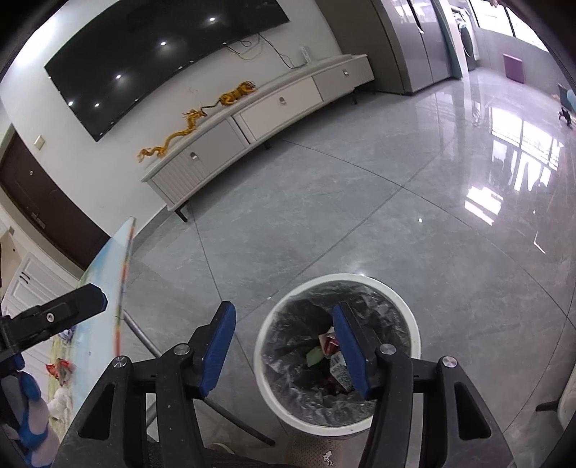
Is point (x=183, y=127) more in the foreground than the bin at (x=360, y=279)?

No

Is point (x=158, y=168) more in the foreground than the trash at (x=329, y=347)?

No

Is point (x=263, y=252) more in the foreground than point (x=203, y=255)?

Yes

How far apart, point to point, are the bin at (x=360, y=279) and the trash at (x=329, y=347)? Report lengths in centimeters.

Approximately 14.2 centimetres

